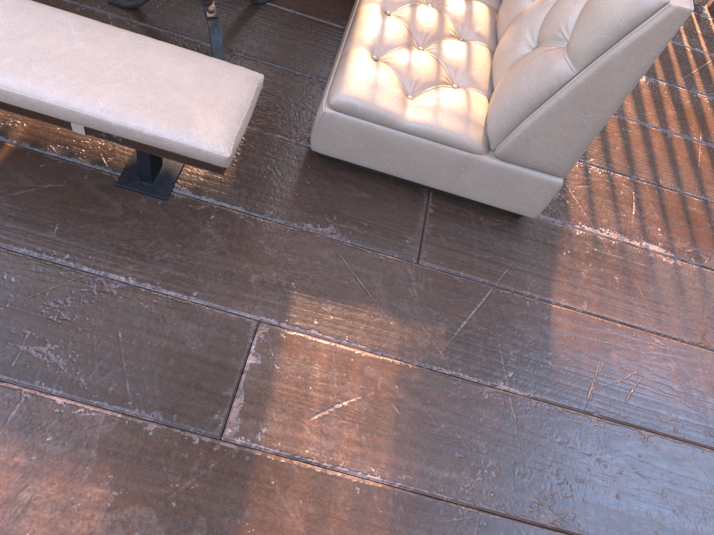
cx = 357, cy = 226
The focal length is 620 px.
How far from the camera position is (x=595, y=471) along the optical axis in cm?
162

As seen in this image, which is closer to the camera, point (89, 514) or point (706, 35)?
point (89, 514)

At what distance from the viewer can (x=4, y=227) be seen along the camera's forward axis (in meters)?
1.63

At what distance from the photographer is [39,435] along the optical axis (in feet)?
4.51

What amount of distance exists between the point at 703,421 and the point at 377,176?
1.20 meters

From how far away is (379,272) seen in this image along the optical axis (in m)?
1.81

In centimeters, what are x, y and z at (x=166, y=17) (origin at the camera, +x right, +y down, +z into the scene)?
(-68, -75, 222)

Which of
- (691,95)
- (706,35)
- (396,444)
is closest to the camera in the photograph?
(396,444)

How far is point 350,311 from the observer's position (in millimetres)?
1717

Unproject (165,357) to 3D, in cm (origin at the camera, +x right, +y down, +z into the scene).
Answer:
(-48, 33, 153)

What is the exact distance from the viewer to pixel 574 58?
1533mm

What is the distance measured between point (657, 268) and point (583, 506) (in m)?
0.87

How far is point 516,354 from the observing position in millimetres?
1759

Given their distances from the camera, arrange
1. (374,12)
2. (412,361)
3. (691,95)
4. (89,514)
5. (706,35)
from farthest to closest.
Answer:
(706,35) → (691,95) → (374,12) → (412,361) → (89,514)

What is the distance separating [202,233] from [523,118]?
37.5 inches

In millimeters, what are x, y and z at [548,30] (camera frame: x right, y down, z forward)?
(517, -529, 1666)

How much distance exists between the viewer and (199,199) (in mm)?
1822

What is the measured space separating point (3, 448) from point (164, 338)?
1.34 ft

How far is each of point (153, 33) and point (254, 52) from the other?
350 mm

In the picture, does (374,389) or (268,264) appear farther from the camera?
(268,264)

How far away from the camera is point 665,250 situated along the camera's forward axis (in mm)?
2119

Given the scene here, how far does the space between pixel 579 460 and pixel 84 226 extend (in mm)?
1467

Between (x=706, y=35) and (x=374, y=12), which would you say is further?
(x=706, y=35)
